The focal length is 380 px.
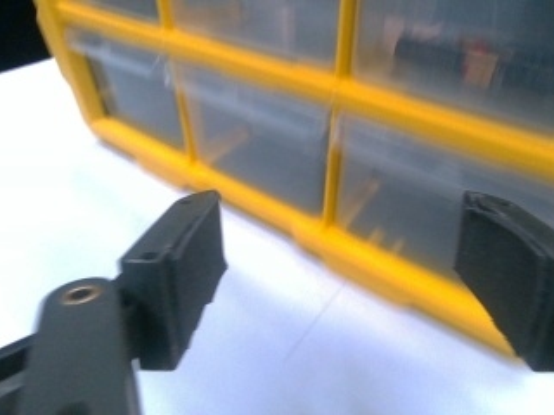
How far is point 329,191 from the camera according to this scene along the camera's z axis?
0.687ft

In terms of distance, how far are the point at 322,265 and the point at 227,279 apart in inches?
2.41

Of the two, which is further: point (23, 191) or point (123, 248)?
point (23, 191)

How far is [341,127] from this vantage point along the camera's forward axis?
17.3cm

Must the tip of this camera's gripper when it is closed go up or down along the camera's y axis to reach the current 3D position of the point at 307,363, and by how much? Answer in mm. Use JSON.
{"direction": "down", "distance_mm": 75}

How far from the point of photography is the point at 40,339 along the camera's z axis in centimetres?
5.9

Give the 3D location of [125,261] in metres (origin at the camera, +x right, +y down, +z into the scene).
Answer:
(-0.027, 0.010, 0.071)

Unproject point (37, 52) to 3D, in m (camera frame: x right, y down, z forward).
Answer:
(-0.337, -0.219, 0.559)

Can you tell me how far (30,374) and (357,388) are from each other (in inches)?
6.49

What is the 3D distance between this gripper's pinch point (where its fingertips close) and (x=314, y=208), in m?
0.12

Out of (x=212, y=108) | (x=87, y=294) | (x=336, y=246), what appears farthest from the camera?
(x=212, y=108)

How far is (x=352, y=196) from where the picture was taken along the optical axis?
20.7 centimetres

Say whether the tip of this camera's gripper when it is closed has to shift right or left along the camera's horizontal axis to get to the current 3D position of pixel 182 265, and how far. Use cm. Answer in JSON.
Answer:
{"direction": "left", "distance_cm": 3.7}

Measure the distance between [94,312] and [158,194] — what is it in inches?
9.89

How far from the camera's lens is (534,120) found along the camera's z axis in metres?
0.13

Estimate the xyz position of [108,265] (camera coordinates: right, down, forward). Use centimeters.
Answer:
(-10.8, 3.7, 25.2)

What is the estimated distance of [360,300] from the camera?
0.732 feet

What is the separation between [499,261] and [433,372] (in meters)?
0.13

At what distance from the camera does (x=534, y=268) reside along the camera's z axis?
0.07m

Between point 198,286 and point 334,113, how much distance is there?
0.12m

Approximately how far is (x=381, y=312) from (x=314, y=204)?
0.07 meters

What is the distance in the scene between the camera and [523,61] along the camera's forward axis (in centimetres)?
12.4

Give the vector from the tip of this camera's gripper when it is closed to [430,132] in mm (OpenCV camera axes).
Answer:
(44, -37, 38)

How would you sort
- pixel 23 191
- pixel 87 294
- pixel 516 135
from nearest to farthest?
pixel 87 294 < pixel 516 135 < pixel 23 191

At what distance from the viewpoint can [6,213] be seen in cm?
29.3

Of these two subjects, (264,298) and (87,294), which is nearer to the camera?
(87,294)

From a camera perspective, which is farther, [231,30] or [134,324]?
[231,30]
